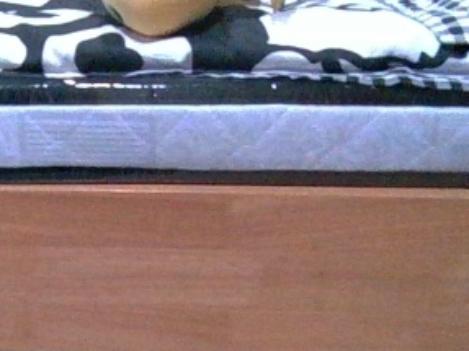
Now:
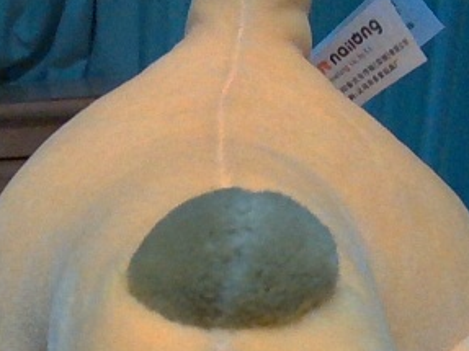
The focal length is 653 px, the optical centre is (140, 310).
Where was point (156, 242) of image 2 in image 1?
moved
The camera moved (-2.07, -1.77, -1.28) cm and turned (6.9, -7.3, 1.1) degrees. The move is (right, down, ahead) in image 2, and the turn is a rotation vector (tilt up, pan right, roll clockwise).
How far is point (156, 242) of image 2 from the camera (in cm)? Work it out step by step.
In image 1: it moved, so can't triangulate
Estimated depth ≈ 6.9 cm
